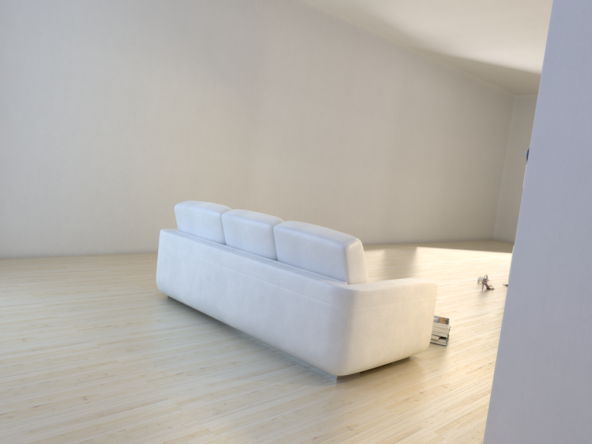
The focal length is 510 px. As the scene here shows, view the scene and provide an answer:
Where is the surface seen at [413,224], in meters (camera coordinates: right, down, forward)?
(2.33, 0.04, 10.18)

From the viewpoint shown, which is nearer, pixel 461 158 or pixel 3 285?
pixel 3 285

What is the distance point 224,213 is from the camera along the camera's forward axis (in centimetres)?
376

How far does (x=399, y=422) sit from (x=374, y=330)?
22.4 inches

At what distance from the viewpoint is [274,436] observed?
7.54 feet

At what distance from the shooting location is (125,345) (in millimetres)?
3167

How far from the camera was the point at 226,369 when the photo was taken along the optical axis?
9.79 feet

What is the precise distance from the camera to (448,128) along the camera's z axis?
1058 cm

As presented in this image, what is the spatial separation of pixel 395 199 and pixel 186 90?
4838 mm

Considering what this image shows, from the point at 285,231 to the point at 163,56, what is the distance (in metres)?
3.62

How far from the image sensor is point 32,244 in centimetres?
524

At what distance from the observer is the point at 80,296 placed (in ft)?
13.4

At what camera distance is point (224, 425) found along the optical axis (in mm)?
2340

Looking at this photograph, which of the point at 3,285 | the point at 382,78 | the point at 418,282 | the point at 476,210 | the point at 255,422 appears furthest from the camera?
the point at 476,210

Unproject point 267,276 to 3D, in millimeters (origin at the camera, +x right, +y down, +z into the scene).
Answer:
(-180, 346, 3284)

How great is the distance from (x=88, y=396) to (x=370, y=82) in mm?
7269

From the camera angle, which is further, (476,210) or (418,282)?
(476,210)

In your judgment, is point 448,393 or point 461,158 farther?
point 461,158

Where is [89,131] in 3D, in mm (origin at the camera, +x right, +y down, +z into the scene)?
(-2205, -965, 5471)

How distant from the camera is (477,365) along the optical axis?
353cm

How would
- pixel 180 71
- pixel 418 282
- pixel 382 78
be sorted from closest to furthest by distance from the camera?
pixel 418 282 → pixel 180 71 → pixel 382 78

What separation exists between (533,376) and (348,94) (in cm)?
671

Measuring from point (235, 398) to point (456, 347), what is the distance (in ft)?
6.49
